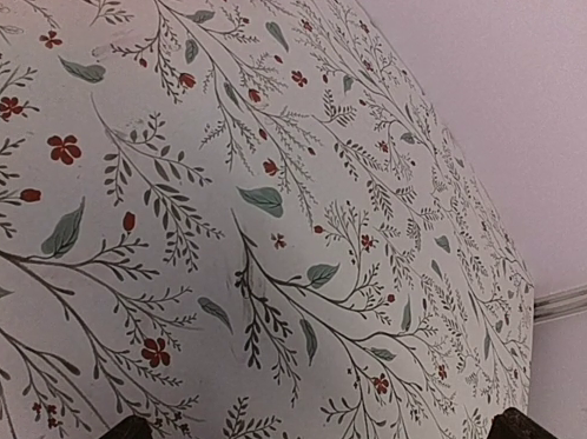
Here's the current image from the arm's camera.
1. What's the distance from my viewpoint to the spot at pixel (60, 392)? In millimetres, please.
133 mm
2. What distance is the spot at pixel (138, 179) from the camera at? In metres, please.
0.192 m
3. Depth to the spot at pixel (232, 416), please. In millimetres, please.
181 mm
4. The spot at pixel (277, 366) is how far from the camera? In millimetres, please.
209 mm
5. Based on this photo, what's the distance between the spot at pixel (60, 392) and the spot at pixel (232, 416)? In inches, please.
3.3 in
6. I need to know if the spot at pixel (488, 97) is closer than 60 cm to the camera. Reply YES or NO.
YES
